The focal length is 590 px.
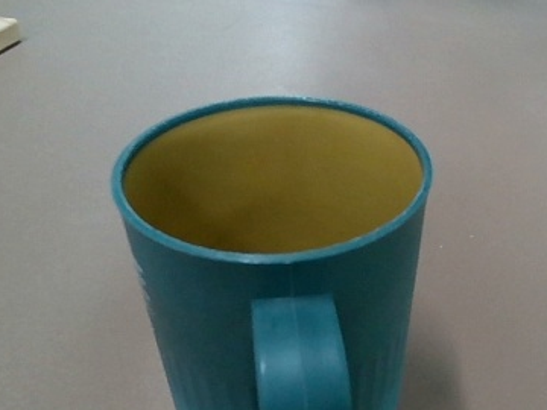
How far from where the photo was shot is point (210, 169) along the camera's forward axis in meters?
0.178

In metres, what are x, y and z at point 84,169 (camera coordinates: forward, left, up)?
(0.348, 0.105, 0.020)

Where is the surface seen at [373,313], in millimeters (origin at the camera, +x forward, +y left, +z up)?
(135, -23, -25)

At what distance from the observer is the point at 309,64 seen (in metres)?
0.528

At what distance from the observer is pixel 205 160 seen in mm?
176

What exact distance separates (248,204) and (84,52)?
389 mm

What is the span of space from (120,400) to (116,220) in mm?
116

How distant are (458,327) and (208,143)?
0.439ft

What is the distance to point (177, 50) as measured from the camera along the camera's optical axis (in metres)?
0.543

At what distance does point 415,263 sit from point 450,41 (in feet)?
1.752

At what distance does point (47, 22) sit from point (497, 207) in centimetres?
47.0

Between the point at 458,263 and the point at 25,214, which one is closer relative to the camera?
the point at 458,263

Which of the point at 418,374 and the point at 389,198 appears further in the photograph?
the point at 418,374

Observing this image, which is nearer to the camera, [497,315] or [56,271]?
[497,315]

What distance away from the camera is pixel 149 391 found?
210 millimetres

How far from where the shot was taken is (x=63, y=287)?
0.259m

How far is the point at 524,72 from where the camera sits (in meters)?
0.543

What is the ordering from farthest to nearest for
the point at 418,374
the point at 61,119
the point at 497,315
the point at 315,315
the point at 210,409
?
the point at 61,119 > the point at 497,315 > the point at 418,374 > the point at 210,409 > the point at 315,315

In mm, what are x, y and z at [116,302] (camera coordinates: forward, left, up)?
(250, 64, -41)

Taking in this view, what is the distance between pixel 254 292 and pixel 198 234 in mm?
62

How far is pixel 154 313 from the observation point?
5.89 inches

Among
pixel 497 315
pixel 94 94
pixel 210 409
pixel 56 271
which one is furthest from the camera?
pixel 94 94

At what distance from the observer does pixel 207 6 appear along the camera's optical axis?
0.683 m
